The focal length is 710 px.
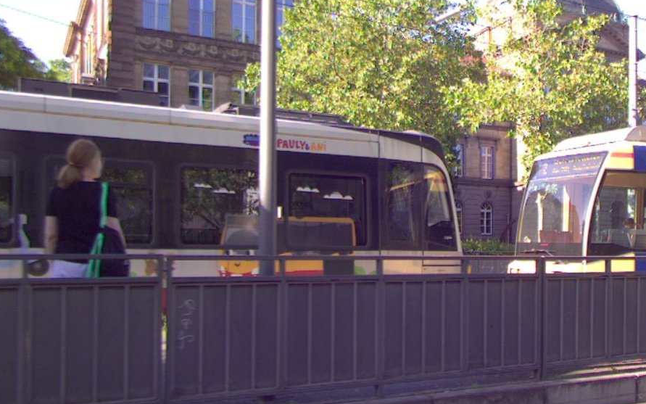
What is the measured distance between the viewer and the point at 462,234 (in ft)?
44.1

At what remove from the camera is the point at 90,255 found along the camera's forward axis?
4.65 meters

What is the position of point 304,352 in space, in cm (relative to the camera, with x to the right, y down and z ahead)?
(-11, 95, 470)

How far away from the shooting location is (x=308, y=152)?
1215 centimetres

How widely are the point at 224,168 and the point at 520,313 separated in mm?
6895

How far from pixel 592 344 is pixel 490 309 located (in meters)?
1.10

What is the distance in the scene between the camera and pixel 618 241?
11087 mm

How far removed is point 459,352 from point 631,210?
10.5 metres

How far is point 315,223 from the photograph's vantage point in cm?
1203

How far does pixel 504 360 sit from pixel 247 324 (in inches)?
80.4

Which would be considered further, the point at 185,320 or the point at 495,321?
the point at 495,321

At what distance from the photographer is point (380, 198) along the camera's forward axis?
12.6 metres

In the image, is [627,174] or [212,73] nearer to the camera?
[627,174]

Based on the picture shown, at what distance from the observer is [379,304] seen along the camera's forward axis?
4.95 meters

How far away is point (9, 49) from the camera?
3886cm

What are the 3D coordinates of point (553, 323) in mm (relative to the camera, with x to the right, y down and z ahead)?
(1841, 931, 5478)

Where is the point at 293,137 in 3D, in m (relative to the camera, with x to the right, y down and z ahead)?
(-0.44, -1.02, 12.06)

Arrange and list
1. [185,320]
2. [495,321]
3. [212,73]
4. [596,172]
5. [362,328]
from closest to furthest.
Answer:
[185,320], [362,328], [495,321], [596,172], [212,73]

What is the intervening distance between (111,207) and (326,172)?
7.62 m

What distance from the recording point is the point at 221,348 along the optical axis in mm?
4490

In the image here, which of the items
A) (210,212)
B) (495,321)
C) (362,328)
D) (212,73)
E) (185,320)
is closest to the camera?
(185,320)

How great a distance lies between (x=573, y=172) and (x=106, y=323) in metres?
9.03

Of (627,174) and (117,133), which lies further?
(627,174)
